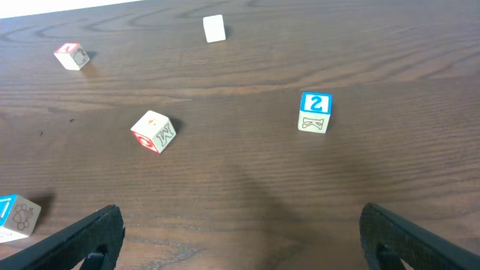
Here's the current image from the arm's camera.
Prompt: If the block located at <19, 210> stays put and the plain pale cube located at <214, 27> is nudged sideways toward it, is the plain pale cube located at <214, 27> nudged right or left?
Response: left

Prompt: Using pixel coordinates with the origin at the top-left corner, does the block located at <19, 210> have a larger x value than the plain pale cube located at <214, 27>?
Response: no

